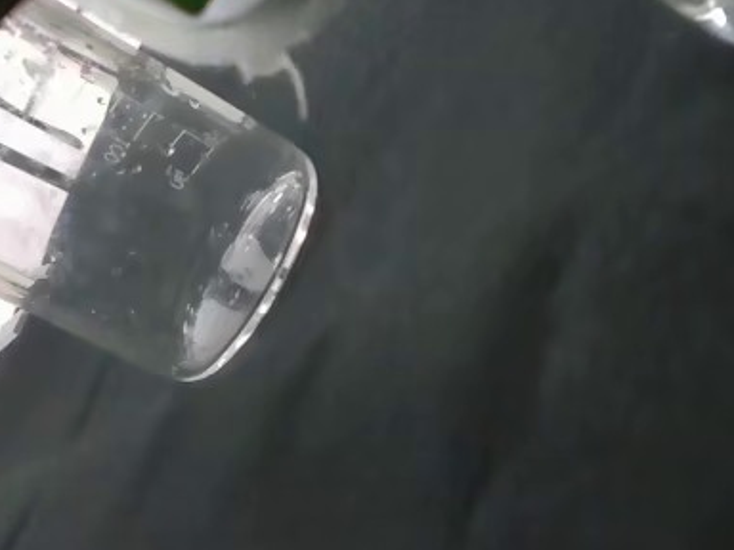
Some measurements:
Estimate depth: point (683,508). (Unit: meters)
Point (683,508) sits about 0.114 m away.

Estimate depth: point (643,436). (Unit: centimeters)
That's 12.5 cm.

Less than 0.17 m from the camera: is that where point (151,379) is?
no

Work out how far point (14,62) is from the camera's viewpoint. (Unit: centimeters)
Point (14,62) sits about 24.0 cm away.

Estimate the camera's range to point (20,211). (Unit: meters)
Depth: 0.244 m.

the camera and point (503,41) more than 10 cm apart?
yes

